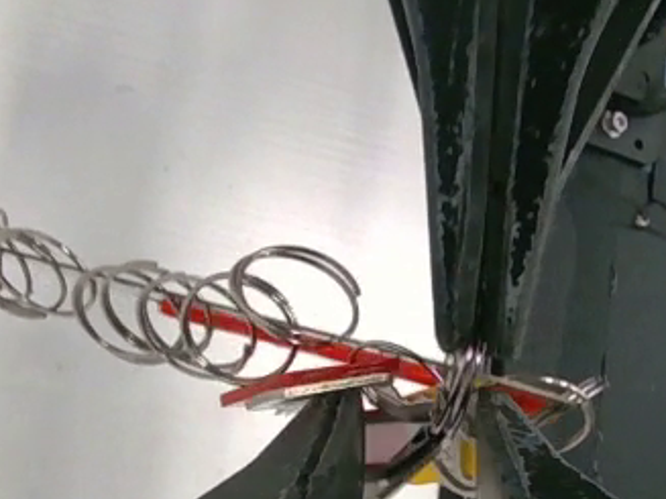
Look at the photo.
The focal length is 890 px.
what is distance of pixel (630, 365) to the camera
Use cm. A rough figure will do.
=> 46 cm
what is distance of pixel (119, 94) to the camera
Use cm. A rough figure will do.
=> 38 cm
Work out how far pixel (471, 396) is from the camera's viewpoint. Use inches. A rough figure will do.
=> 5 in
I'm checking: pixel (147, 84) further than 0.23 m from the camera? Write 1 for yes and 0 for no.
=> 1
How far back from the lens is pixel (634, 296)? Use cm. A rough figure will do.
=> 47 cm
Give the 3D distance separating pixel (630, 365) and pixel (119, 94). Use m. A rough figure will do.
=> 0.29 m
